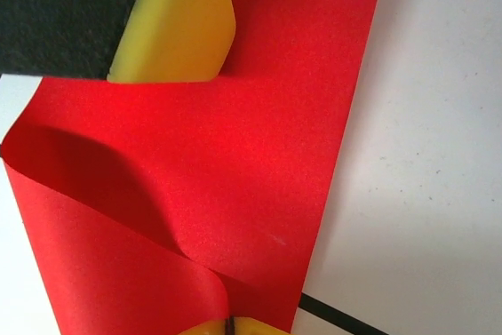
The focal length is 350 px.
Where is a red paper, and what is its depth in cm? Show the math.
Location: (172, 199)
Endpoints: (25, 224), (340, 141)
Size in pixels = √((340 - 25)² + (224 - 141)²) = 326 px
Real size ≈ 9.8 cm
Distance from the camera = focal length × real size / size in pixels = 350 × 9.8 / 326 = 10.5 cm
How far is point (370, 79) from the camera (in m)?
0.095
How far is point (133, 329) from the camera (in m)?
0.099
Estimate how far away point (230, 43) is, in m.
0.092
